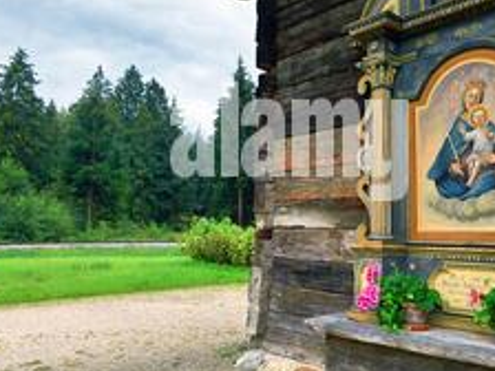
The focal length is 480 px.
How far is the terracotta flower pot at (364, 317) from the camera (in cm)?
340.8
